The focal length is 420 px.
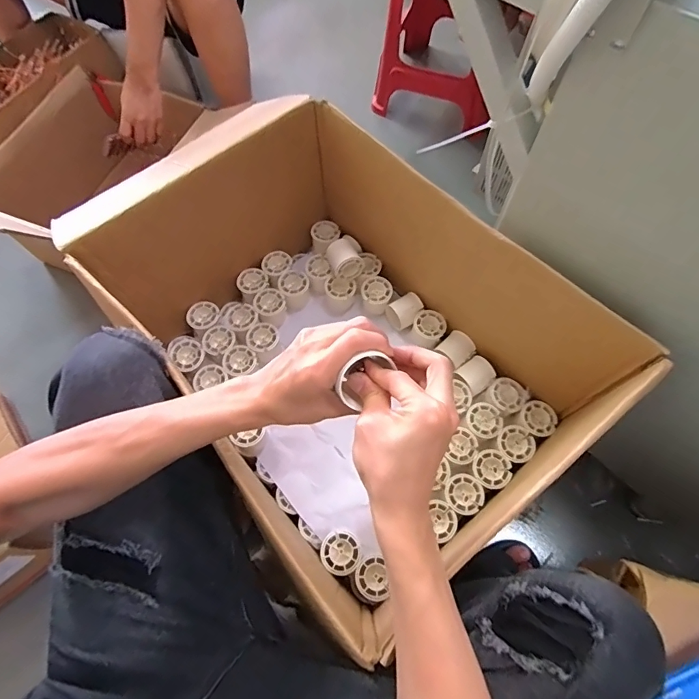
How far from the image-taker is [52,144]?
1.01 metres

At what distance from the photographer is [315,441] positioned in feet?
2.23

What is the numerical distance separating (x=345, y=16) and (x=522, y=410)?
5.767 ft

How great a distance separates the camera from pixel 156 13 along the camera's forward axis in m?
0.82

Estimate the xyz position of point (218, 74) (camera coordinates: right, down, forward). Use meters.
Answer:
(-0.289, -0.604, 0.921)

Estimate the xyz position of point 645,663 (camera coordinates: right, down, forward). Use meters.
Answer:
(0.211, 0.224, 0.298)

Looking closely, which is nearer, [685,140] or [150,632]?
[150,632]

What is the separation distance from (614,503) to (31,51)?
1654 mm

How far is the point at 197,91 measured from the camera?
1.18 m

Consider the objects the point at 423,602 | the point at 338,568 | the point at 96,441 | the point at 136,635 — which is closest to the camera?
the point at 423,602

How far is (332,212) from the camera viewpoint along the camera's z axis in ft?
2.61

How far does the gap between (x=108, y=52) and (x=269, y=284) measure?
862 millimetres

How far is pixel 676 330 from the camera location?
69.0 centimetres

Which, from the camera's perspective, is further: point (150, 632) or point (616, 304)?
point (616, 304)

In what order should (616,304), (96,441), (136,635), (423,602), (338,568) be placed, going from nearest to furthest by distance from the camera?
1. (423,602)
2. (96,441)
3. (136,635)
4. (338,568)
5. (616,304)

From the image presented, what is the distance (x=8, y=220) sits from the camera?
887mm

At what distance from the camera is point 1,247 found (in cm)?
102.0

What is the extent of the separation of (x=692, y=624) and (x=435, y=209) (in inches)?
23.52

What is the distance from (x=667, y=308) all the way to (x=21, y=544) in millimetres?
1113

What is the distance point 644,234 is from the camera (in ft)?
2.29

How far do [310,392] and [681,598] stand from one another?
458 mm

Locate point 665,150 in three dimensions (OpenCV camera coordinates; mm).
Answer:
(473, -298, 626)

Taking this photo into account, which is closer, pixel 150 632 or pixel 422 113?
pixel 150 632
